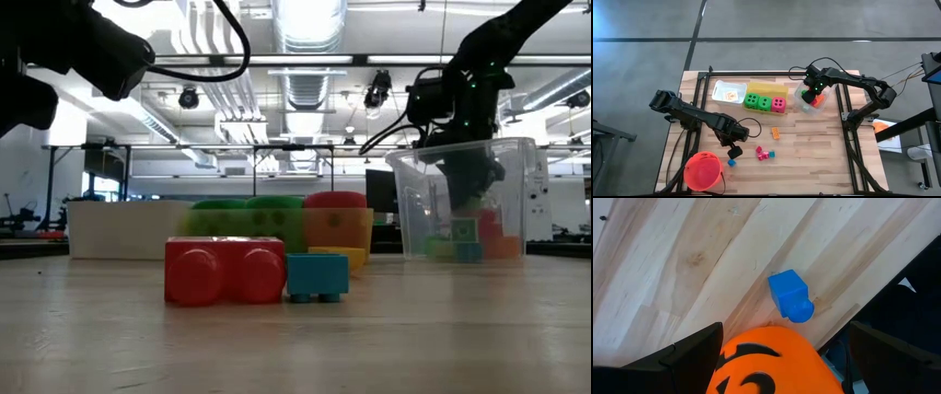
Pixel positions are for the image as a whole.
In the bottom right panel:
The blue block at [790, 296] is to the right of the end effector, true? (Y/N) Y
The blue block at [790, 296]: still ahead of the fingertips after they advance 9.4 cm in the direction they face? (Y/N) N
